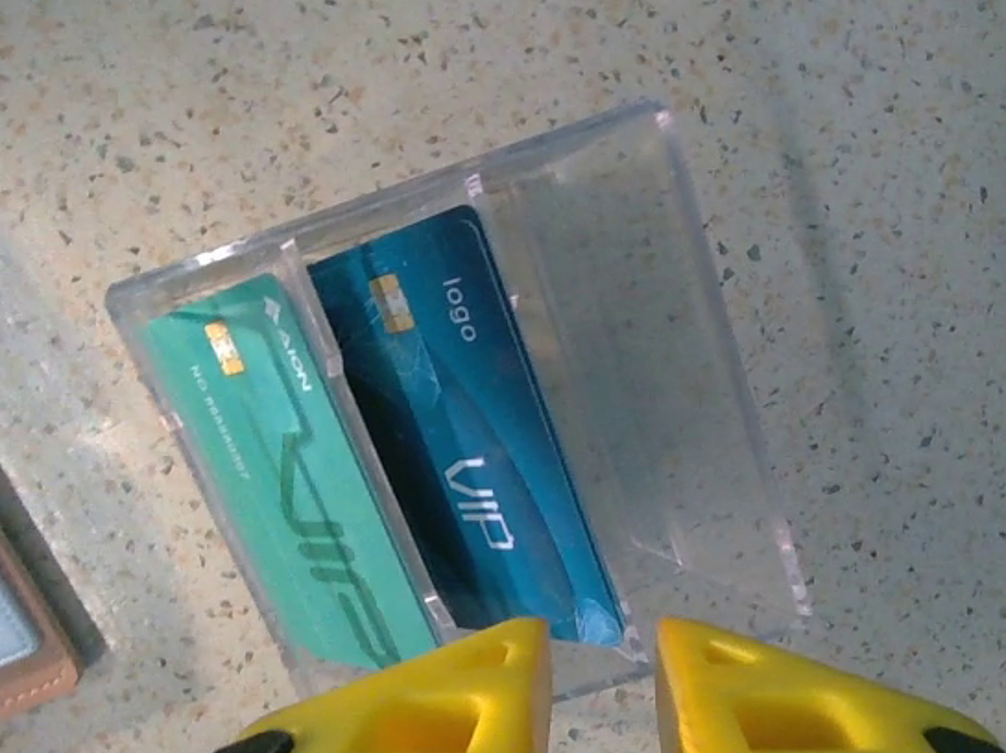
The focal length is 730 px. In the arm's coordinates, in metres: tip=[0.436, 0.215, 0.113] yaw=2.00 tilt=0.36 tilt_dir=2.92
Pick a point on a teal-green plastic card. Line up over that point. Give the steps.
Teal-green plastic card: pixel (279, 469)
Going straight down, the gripper lands at: (549, 528)
Offset right in the picture ≈ -0.052 m
Offset up in the picture ≈ 0.008 m
Picture right, in the arm's axes = (cos(yaw), sin(yaw)) = (cos(2.00), sin(2.00)) = (-0.416, 0.909)
Picture up, in the arm's axes = (-sin(yaw), cos(yaw)) = (-0.909, -0.416)
Move = offset right × picture right + offset up × picture up = -0.052 × (-0.416, 0.909) + 0.008 × (-0.909, -0.416) = (0.014, -0.051) m
Goal = tip + move = (0.436, 0.215) + (0.014, -0.051) = (0.450, 0.164) m
Length of the move = √(0.014² + (-0.051)²) = 0.053 m
Lined up before the move (within 0.02 m)? 0.053 ≥ 0.02, so no
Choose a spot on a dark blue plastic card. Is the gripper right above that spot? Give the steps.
Dark blue plastic card: pixel (464, 453)
Going straight down, the gripper lands at: (549, 528)
Offset right in the picture ≈ -0.015 m
Offset up in the picture ≈ 0.013 m
Picture right, in the arm's axes = (cos(yaw), sin(yaw)) = (cos(2.00), sin(2.00)) = (-0.416, 0.909)
Picture up, in the arm's axes = (-sin(yaw), cos(yaw)) = (-0.909, -0.416)
Move = offset right × picture right + offset up × picture up = -0.015 × (-0.416, 0.909) + 0.013 × (-0.909, -0.416) = (-0.006, -0.019) m
Goal = tip + move = (0.436, 0.215) + (-0.006, -0.019) = (0.430, 0.196) m
Length of the move = √((-0.006)² + (-0.019)²) = 0.01992 m
Lined up (within 0.02 m)? 0.01992 < 0.02, so yes
